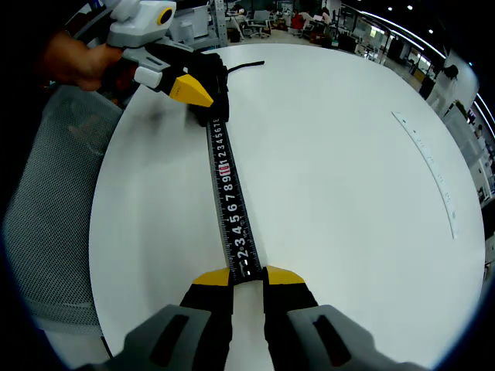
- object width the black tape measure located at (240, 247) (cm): 2.3
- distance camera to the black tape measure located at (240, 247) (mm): 116
